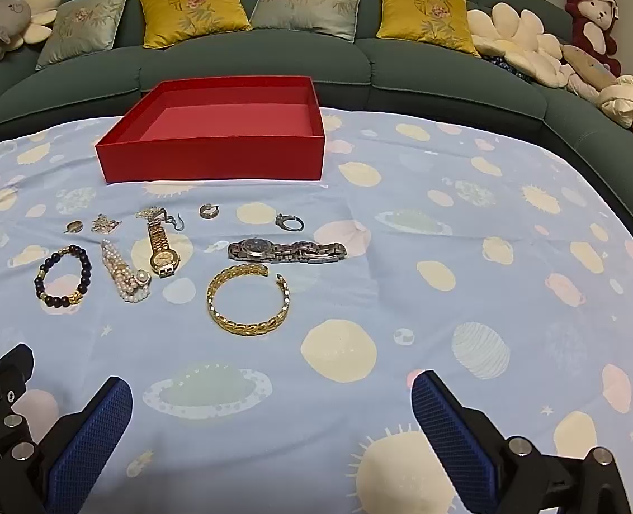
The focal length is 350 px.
Could you check which is nearer to the camera, point (x=486, y=512) or point (x=121, y=249)? Reply in plain English. -> The nearer one is point (x=486, y=512).
Please compute the straight-line distance between point (x=121, y=249) and point (x=486, y=512). Use centimetres. Reply in plain English. -> My estimate is 29.4 centimeters.
Depth estimate for point (x=390, y=432), please. Use centimetres. Reply in plain English. -> Estimated at 17.3 centimeters.
For this image, determine the depth of point (x=425, y=311). Use centimetres. Reply in plain English. -> 23.9 centimeters from the camera.
Order point (x=329, y=444) and point (x=71, y=256) by distance to the camera: which is closest? Reply in plain English. -> Point (x=329, y=444).
How far off is point (x=329, y=444) from point (x=425, y=311) (centimetres)? Reply in plain English. -> Looks like 11.8 centimeters.
